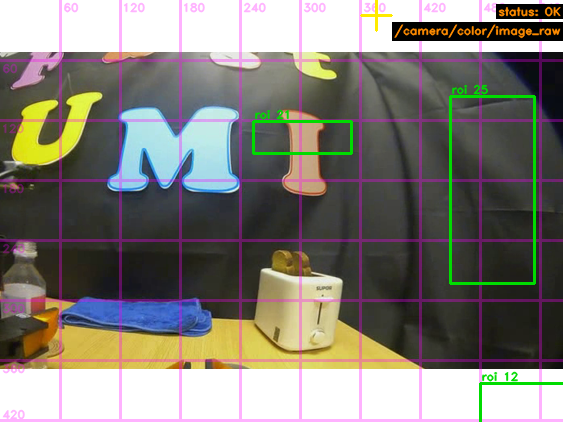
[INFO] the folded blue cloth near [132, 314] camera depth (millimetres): 454
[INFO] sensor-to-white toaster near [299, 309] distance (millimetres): 454
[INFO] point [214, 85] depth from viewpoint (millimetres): 734
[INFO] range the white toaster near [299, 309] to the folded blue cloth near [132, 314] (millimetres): 366
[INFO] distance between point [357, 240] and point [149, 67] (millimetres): 927
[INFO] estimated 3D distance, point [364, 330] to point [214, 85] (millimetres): 977
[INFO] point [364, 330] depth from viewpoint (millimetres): 705
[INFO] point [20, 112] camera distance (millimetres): 470
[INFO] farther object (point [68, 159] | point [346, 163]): point [346, 163]
